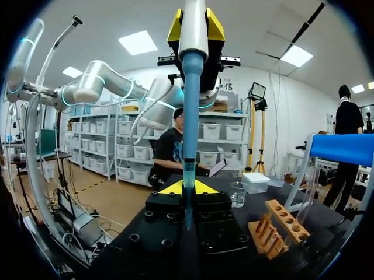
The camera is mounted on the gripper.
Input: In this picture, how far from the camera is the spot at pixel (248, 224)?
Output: It's roughly 24.9cm from the lens.
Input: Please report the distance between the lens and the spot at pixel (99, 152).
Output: It's 209.3cm away.
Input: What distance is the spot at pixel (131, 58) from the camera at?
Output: The camera is 213.4cm from the spot at pixel (131, 58).
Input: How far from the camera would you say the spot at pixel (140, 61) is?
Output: The camera is 230.3cm from the spot at pixel (140, 61).
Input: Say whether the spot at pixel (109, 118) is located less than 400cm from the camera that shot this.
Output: Yes.
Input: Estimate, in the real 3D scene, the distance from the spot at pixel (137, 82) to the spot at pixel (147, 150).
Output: Somewhere around 171.0cm.
